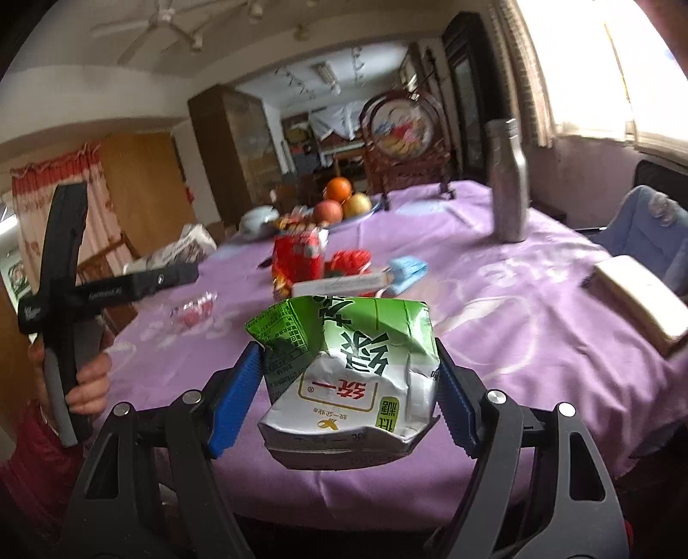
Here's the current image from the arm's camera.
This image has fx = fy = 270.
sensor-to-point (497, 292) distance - 28.4 cm.
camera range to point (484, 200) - 62.2 cm.
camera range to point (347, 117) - 471.0 cm.
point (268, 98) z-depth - 361.2 cm.
